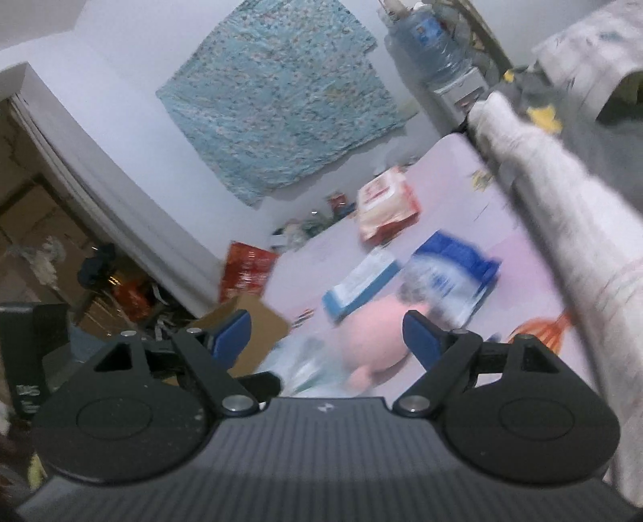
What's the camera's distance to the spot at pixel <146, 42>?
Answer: 60.7 inches
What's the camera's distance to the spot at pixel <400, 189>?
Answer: 22.3 inches
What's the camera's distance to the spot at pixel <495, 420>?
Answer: 1.9 inches
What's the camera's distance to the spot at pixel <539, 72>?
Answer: 14.1 inches
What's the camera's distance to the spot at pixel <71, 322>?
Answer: 82.8 inches
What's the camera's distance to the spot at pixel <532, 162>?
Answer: 11.5 inches
